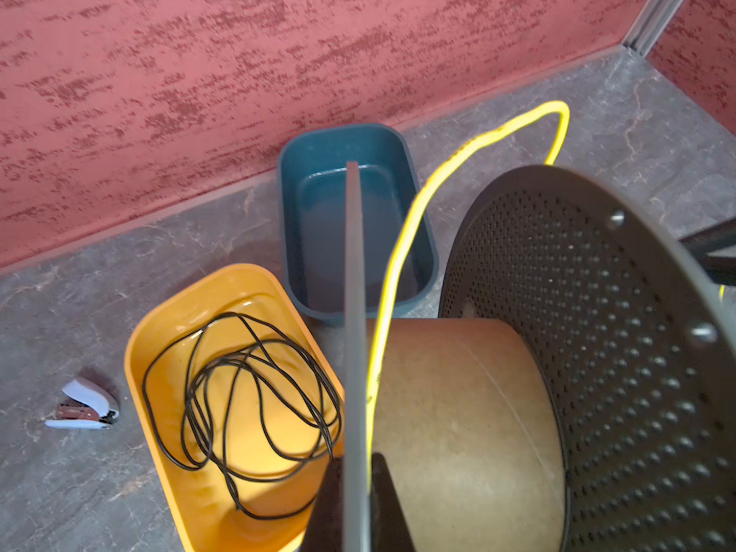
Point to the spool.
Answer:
[457, 415]

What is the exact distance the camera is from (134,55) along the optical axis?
13.27 inches

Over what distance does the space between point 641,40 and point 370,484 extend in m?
0.845

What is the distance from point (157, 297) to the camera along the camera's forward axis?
423 millimetres

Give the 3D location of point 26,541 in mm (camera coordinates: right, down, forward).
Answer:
(-330, 240, 317)

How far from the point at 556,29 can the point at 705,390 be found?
65.3 cm

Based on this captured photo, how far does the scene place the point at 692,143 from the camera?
1.691 feet

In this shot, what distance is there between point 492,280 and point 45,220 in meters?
0.568

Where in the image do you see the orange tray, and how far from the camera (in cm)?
(164, 468), 28.5 cm

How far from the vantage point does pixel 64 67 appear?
1.050 feet

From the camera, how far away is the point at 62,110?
348 mm

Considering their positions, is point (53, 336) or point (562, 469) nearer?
point (562, 469)

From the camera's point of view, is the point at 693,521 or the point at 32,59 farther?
the point at 32,59

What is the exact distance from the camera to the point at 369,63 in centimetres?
45.6

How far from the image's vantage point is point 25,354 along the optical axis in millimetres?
394

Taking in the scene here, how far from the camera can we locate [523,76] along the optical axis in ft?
1.934

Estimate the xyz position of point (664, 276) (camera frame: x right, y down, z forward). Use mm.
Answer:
(62, 0, 75)

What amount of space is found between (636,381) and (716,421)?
0.055 feet

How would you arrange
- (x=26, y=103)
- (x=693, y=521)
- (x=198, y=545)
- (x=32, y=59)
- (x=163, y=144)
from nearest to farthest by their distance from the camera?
(x=693, y=521) → (x=198, y=545) → (x=32, y=59) → (x=26, y=103) → (x=163, y=144)
